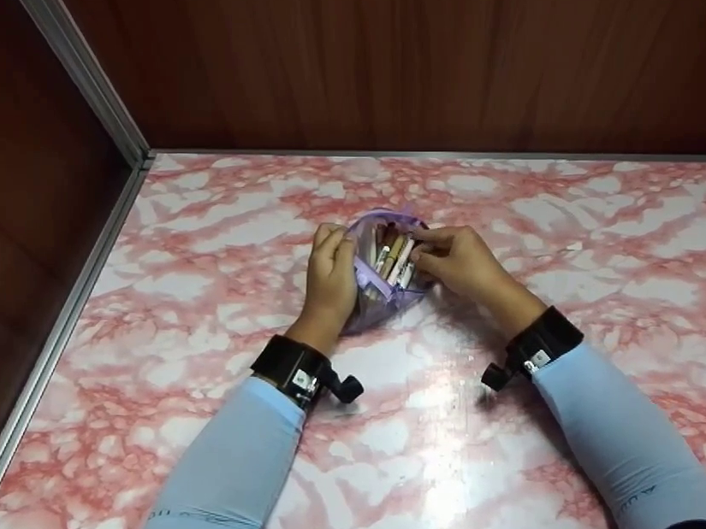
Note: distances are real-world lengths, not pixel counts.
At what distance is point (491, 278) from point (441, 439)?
20.3 centimetres

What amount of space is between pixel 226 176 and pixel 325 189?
17.8cm

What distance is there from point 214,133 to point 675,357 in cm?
83.4

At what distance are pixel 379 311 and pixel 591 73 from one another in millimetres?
518

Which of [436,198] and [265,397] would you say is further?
[436,198]

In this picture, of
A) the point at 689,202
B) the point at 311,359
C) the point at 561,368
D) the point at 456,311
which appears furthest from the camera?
the point at 689,202

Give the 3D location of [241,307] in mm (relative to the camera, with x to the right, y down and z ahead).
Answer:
(-157, 61, 663)

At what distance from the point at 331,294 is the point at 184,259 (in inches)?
10.94

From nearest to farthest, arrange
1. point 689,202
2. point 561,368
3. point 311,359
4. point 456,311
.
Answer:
point 561,368, point 311,359, point 456,311, point 689,202

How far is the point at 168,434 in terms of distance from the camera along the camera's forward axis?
57.4cm

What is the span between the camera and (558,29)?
640 millimetres

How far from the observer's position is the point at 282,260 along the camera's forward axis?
0.70 m

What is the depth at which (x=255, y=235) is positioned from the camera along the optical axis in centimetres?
73.4

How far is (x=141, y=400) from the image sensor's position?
599 mm

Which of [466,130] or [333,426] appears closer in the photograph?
[333,426]

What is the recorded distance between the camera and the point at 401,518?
0.50m

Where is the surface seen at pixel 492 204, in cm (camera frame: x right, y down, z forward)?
(23.1, -9.9, 72.9)

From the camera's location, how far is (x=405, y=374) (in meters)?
0.58

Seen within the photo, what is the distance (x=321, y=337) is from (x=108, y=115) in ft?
1.84

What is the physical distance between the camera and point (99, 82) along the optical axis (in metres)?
0.77

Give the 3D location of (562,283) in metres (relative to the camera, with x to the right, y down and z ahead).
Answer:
(0.308, 0.029, 0.634)

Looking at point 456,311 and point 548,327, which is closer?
point 548,327

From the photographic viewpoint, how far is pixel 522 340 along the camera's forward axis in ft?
1.64
